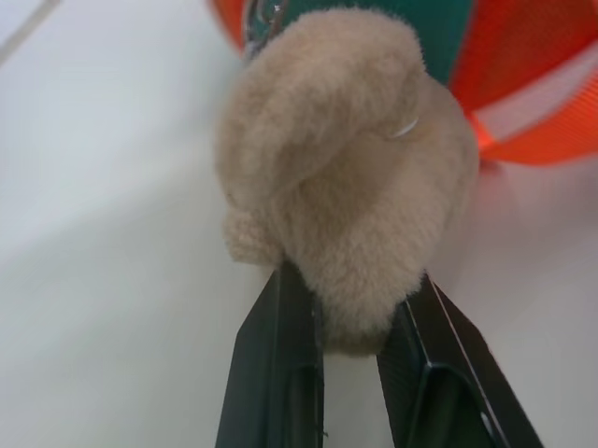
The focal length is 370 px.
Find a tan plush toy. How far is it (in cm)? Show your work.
Location: (346, 177)
Opposite edges: (278, 265), (416, 36)
Apparent span = sqrt((416 - 278)^2 + (265 - 36)^2) = 267 px
True span: about 5.1 cm
Depth = focal length * true span / apparent span = 370 * 5.1 / 267 = 7.1 cm
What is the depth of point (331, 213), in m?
0.067
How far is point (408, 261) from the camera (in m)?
0.066
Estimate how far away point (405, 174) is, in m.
0.071
